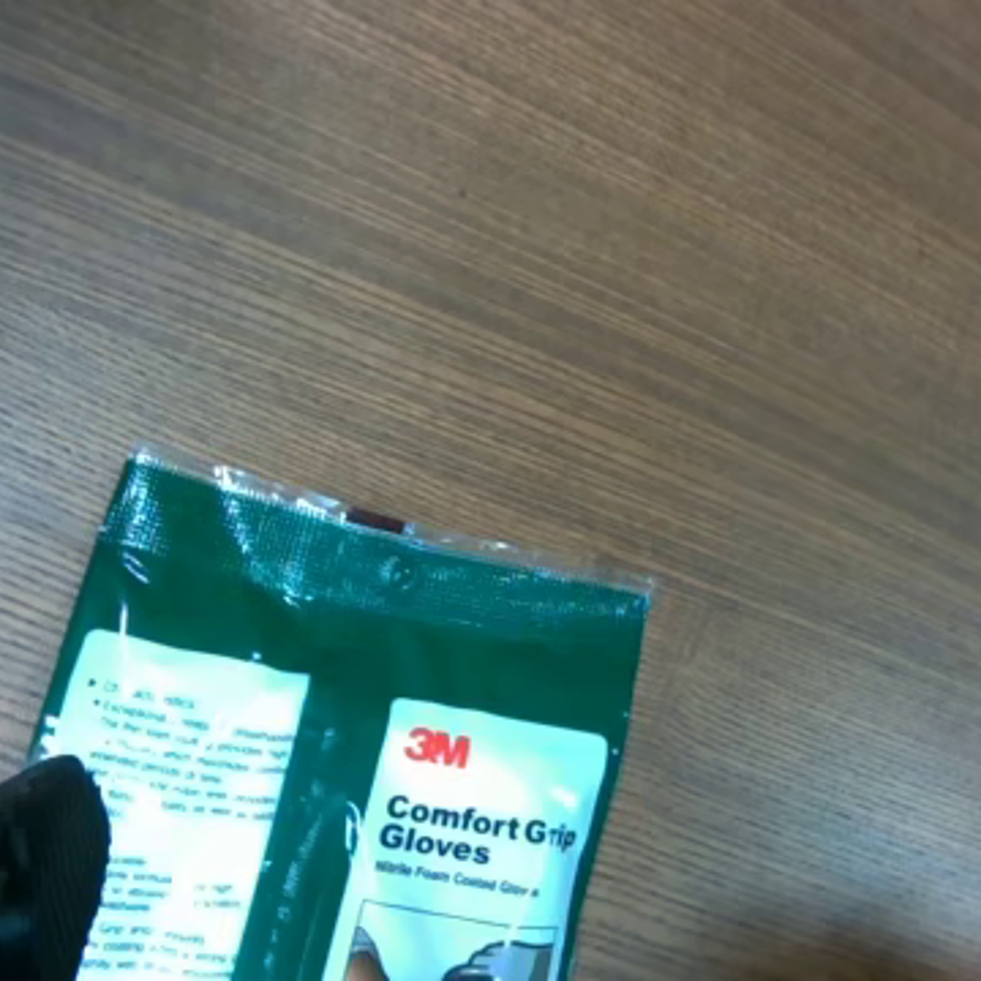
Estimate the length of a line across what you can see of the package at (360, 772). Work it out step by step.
Physical size ≈ 13.7 cm
Edge pixels: (48, 696), (601, 831)
Size in pixels = √((601 − 48)² + (831 − 696)²) = 569 px
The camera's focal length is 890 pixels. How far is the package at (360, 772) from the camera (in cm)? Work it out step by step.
Depth = focal length × physical size ÷ size in pixels = 890 × 13.7 ÷ 569 = 21.4 cm
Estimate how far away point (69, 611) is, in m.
0.205
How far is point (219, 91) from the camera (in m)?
0.229
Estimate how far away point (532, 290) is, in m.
0.250
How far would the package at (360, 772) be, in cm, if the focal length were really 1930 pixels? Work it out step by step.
Depth = focal length × physical size ÷ size in pixels = 1930 × 13.7 ÷ 569 = 46.5 cm
